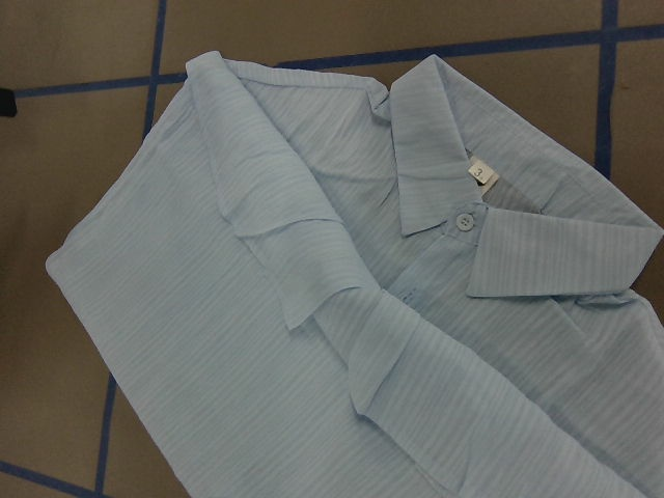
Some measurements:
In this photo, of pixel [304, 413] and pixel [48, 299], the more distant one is pixel [48, 299].
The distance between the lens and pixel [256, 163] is 40.9 cm.
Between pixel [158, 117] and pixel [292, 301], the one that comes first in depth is pixel [292, 301].
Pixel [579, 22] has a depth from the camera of 33.7 cm.
